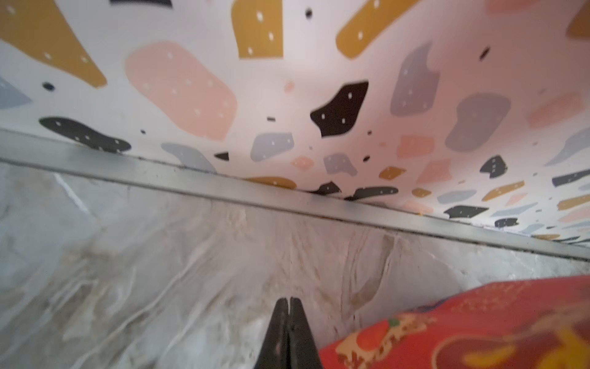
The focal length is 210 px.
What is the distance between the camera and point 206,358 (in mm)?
121

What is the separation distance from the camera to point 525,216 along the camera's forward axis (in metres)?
0.298

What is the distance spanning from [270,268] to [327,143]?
0.325ft

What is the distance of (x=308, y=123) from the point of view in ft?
0.467

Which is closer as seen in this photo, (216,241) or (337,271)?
(216,241)

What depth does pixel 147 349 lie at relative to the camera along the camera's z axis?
0.373ft

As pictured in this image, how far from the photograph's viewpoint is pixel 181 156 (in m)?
0.166

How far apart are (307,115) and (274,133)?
0.027 metres

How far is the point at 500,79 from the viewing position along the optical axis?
118 millimetres

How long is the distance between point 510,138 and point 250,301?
230 mm

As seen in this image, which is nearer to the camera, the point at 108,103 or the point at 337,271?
the point at 108,103

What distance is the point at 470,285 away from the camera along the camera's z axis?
0.752 feet

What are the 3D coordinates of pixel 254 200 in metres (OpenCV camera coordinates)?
(-0.032, 0.005, 0.181)

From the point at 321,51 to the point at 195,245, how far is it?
13.5cm

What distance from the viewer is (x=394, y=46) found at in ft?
0.333

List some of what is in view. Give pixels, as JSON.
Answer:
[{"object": "bag", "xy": [478, 329]}, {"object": "metal strip", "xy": [287, 197]}]

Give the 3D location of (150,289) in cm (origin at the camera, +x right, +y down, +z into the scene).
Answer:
(-8.5, 5.4, 12.5)

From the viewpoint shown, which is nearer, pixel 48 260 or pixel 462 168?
pixel 48 260
